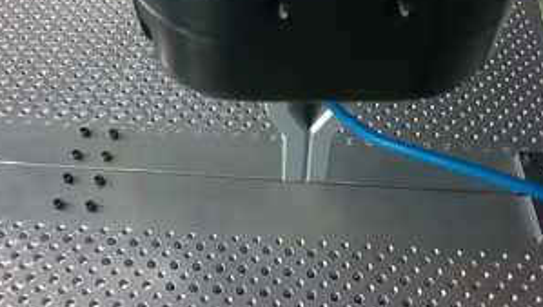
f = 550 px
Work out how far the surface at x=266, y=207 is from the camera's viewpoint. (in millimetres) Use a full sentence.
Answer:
The camera is separated from the surface at x=266, y=207 by 522mm.
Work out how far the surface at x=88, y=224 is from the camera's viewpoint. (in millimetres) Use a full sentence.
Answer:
The camera is separated from the surface at x=88, y=224 by 505mm.
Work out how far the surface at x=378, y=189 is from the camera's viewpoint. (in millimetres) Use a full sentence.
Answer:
The camera is separated from the surface at x=378, y=189 by 539mm.
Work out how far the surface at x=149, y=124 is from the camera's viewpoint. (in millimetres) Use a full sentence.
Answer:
The camera is separated from the surface at x=149, y=124 by 585mm.
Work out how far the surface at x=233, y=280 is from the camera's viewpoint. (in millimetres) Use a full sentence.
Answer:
The camera is separated from the surface at x=233, y=280 by 477mm.
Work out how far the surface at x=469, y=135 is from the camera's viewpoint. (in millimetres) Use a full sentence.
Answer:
The camera is separated from the surface at x=469, y=135 by 587mm.
